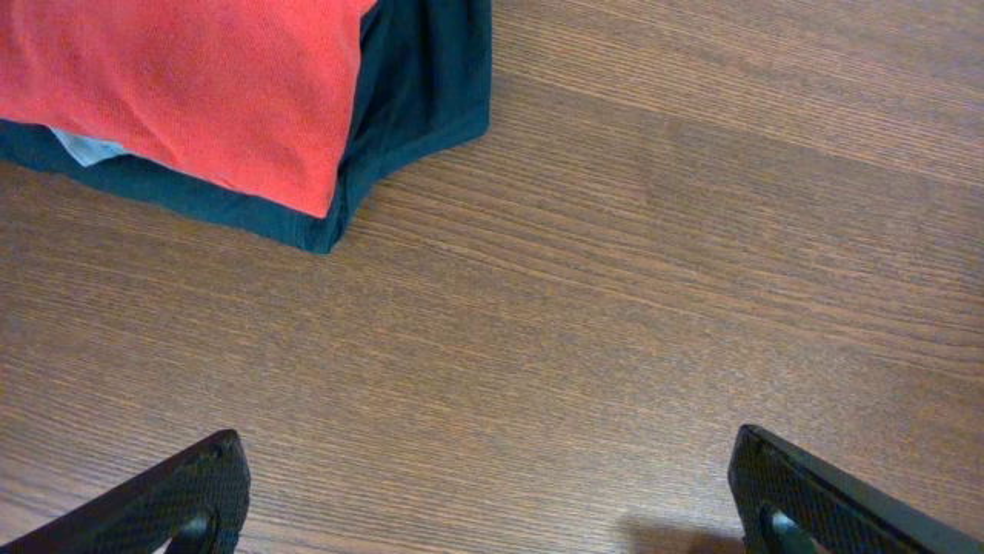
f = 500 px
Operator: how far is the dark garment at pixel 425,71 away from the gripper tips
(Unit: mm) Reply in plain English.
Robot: Straight-line range from the fingertips to the dark garment at pixel 425,71: 212 mm.
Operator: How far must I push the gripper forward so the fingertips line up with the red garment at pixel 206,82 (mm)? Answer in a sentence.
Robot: The axial distance from the jaws to the red garment at pixel 206,82 is 101 mm.
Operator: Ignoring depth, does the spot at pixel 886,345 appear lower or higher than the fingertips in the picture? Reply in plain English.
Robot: The spot at pixel 886,345 is higher in the picture.
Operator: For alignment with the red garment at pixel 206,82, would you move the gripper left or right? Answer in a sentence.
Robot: With the gripper as reference, the red garment at pixel 206,82 sits to the left.
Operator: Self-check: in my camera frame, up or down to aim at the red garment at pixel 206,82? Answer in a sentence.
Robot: In my own camera frame, to point at the red garment at pixel 206,82 I have to go up.
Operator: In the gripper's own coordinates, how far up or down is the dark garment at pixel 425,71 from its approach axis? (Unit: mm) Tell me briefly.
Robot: It's 55 mm up.
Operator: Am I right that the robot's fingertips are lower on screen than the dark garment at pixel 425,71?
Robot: Yes.
